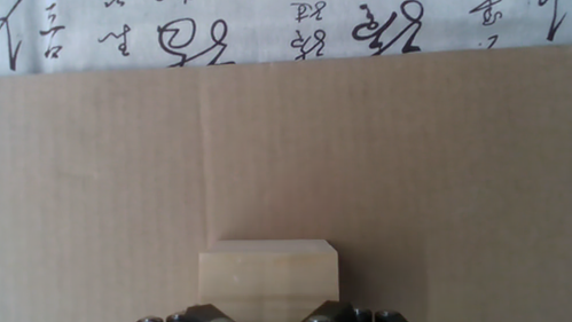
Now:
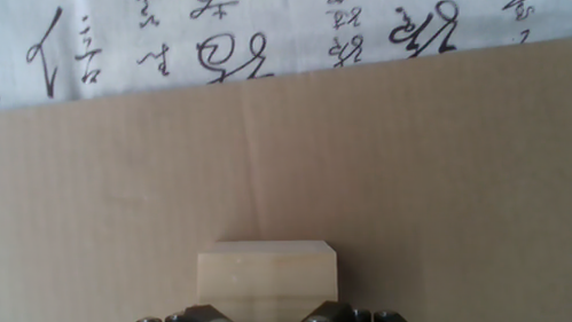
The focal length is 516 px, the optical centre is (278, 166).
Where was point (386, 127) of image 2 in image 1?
[342, 124]
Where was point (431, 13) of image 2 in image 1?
[395, 12]
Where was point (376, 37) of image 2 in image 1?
[339, 32]
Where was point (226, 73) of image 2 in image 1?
[186, 58]
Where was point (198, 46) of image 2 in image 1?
[159, 29]
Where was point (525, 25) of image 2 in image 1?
[493, 31]
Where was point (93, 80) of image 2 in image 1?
[54, 56]
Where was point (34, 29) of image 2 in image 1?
[2, 2]
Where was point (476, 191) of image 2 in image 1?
[426, 195]
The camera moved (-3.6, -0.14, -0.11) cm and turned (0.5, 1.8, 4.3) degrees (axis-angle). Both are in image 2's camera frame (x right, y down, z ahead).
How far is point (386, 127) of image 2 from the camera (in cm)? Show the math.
Same point in image 1: (342, 124)
Lens distortion: small
Corrected for the turn = (342, 124) rotated by (-0.5, -1.8, -4.3) degrees = (322, 125)
Shift in x = 322 - 386 = -64 px
Pixels from centre = 322 - 278 = 44 px
Depth = (focal length · move right - pixels from centre · move ahead) / shift = (516 · (-3.6) - 44 · (-0.11)) / (-64) = (-1857.6 - (-4.84)) / (-64) = -1852.76 / (-64) = 28.9 cm
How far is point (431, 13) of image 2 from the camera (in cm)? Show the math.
Same point in image 1: (395, 12)
Lens distortion: small
Corrected for the turn = (395, 12) rotated by (-0.5, -1.8, -4.3) degrees = (366, 10)
Shift in x = 366 - 431 = -65 px
Pixels from centre = 366 - 278 = 88 px
Depth = (focal length · move right - pixels from centre · move ahead) / shift = (516 · (-3.6) - 88 · (-0.11)) / (-65) = (-1857.6 - (-9.68)) / (-65) = -1847.92 / (-65) = 28.4 cm
